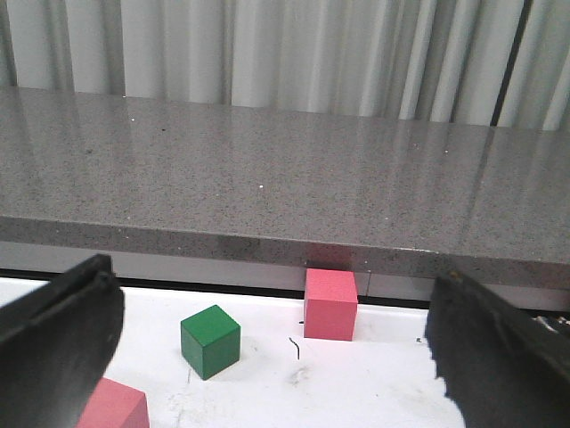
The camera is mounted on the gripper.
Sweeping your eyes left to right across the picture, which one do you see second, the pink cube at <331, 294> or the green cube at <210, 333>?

The pink cube.

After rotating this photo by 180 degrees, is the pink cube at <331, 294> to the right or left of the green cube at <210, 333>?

Left.

